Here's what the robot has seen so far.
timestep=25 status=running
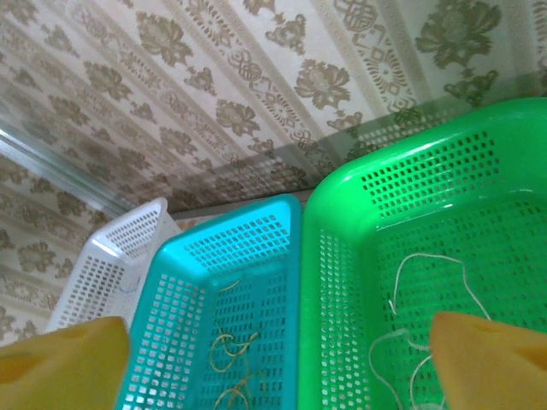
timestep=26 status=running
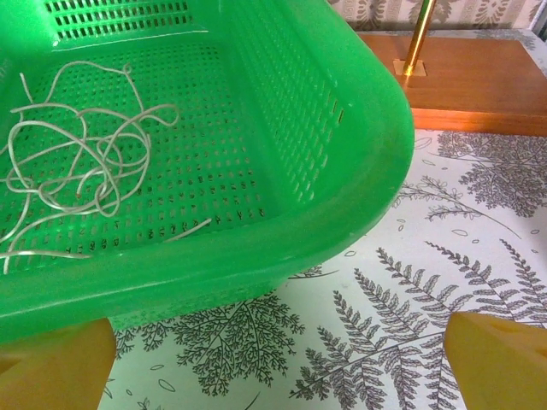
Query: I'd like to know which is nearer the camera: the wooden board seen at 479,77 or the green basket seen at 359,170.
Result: the green basket
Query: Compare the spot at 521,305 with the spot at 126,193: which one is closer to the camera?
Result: the spot at 521,305
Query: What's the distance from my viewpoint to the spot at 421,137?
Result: 250 mm
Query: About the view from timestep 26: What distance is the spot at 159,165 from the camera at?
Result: 227 mm
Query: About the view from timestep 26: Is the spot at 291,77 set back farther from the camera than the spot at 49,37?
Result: nope
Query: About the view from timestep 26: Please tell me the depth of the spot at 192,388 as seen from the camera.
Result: 146 mm
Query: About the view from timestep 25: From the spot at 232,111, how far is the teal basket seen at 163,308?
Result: 296 mm
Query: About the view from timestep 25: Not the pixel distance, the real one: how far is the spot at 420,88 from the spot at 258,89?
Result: 188 mm
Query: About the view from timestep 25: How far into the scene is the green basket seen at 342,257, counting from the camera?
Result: 379 mm
